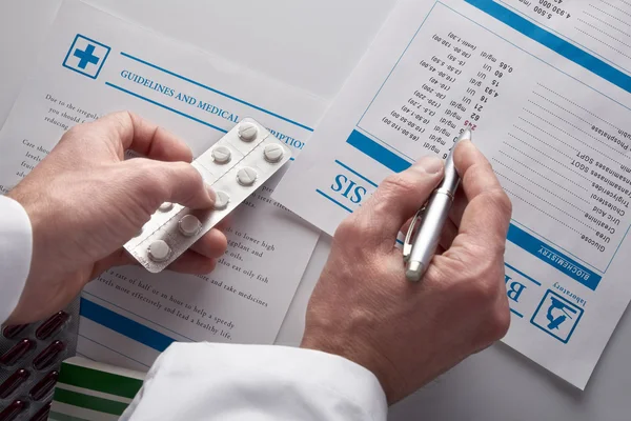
How far away does the blister pack of pills at (228,184) sit from the point where this was shot? (Unit: cm) No need to be exact.
Answer:
60
Estimate the camera's range to the pen clip. (Unit: cm) No need to be exact.
Answer:
54
What's the as-the-crow-flies distance from the silver pen at (431,220) to the spot at pixel (552,169)? (Unit: cm) No need to be exact.
Answer:
12
